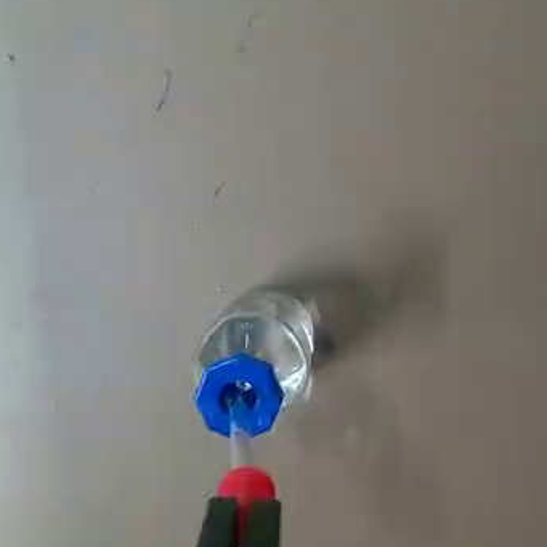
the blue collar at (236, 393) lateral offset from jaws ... left 1.1 cm
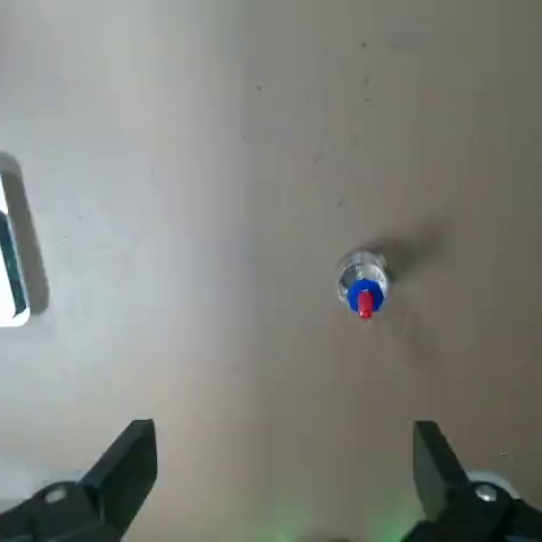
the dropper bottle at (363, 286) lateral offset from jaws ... right 5.8 cm
